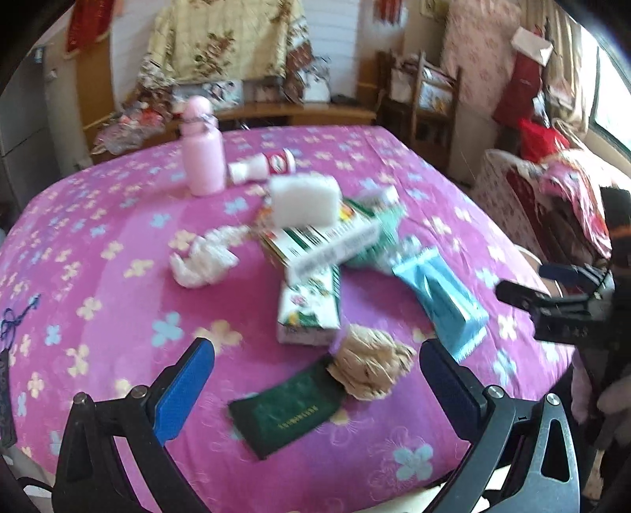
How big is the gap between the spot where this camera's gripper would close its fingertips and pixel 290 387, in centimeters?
6.9

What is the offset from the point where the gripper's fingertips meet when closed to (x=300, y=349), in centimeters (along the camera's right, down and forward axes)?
(-1.2, 3.3, 7.2)

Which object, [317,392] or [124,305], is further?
[124,305]

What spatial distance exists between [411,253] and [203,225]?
27.4cm

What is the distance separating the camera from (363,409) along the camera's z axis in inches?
6.60

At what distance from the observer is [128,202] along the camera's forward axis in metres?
0.353

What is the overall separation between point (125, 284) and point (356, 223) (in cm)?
27.6

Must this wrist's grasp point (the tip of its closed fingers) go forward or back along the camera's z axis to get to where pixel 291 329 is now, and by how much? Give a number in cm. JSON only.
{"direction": "forward", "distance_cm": 5.4}

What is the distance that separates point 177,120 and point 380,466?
1.609 m

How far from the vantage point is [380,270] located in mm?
253

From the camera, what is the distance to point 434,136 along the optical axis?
138.1 centimetres

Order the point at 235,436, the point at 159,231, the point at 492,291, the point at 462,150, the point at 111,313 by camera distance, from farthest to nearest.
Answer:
the point at 462,150, the point at 159,231, the point at 492,291, the point at 111,313, the point at 235,436

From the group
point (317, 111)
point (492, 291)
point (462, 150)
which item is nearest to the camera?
point (492, 291)

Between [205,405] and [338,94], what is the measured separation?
1911 millimetres

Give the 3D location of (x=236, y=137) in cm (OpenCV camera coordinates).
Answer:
(-22.7, -38.7, 60.0)

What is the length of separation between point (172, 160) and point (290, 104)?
118.7 centimetres

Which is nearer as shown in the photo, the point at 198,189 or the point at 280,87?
the point at 198,189

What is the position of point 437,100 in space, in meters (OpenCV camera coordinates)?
(0.806, -1.123, 1.140)

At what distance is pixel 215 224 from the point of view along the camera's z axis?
0.312 meters

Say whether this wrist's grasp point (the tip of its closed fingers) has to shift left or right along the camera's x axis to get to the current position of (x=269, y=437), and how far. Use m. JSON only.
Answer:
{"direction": "left", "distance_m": 0.033}

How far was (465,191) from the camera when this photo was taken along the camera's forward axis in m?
1.476

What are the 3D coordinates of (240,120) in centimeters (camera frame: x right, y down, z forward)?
(-46.1, -93.4, 124.2)

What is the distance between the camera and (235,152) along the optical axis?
512 mm

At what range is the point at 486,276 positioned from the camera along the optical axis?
0.281 m

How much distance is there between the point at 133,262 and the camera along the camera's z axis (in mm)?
253

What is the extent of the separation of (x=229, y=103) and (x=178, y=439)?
1.651 metres
